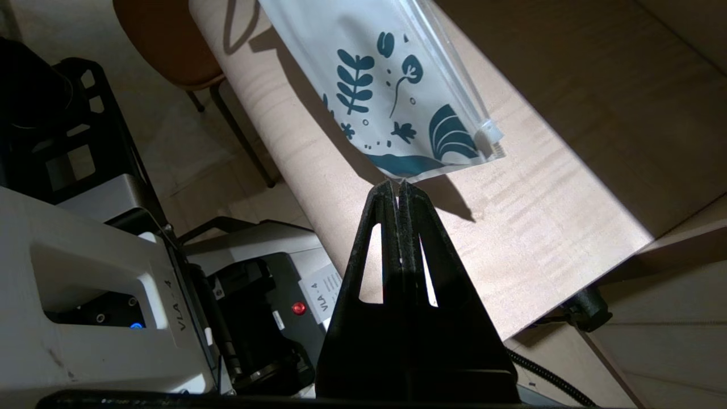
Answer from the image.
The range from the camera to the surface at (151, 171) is 129.2 centimetres.
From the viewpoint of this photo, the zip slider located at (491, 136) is 17.7 centimetres away.
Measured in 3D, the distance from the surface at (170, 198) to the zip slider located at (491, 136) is 129.4 centimetres.
